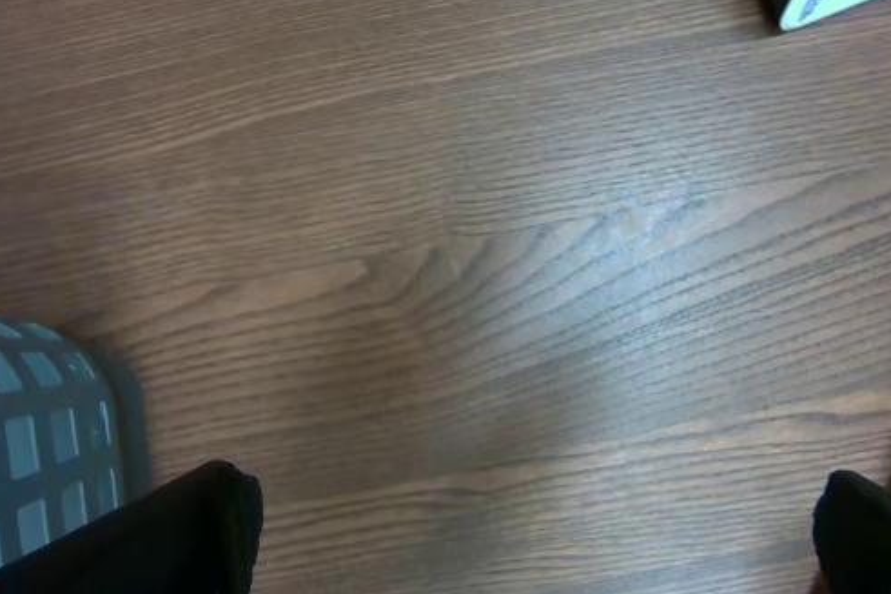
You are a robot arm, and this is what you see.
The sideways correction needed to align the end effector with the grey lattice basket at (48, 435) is 19.2 cm left.
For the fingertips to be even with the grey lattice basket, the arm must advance 11.1 cm.
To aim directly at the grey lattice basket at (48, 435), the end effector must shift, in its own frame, down.
